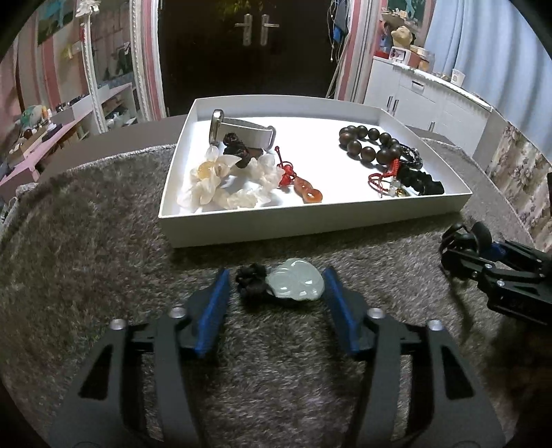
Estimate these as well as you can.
Query: Can you estimate how far the white tray at (311, 226) is from the pale green jade pendant at (297, 283)?
A. 9mm B. 44mm C. 26mm D. 15mm
Result: B
Query: how far away is the white tray at (311, 226) from the camera in this shot
A. 253mm B. 150mm
Result: B
Query: Depth reading at the pale green jade pendant at (297, 283)?
A. 14mm B. 61mm C. 126mm D. 29mm
Result: C
Query: Identify the one closer to the camera: the red knot at (286, 174) or the spot at (254, 321).
A. the red knot at (286, 174) B. the spot at (254, 321)
Result: B
Query: Tell me the distance from the viewpoint to the spot at (420, 263).
A. 151mm B. 280mm
Result: A
Query: Nearer to camera: the spot at (166, 304), or the spot at (418, 219)?
A. the spot at (166, 304) B. the spot at (418, 219)
Result: A
Query: Distance, the spot at (254, 321) to the red knot at (286, 174)?
A. 126mm B. 236mm
Result: A
Query: Which one is less deep in the scene, the spot at (234, 353) or the spot at (326, 67)?
A. the spot at (326, 67) B. the spot at (234, 353)
Result: B
